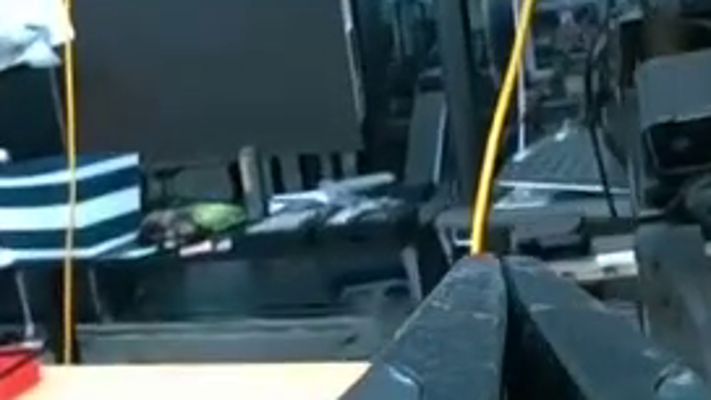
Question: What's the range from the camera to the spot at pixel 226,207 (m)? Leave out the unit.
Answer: 2.51

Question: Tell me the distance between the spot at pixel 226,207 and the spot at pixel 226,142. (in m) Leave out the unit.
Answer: 0.20

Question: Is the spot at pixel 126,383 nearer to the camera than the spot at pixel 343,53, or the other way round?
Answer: spot at pixel 126,383

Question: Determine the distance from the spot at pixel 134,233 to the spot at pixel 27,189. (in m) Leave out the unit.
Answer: 0.32

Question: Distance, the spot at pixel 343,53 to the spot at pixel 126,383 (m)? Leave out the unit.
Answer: 1.29

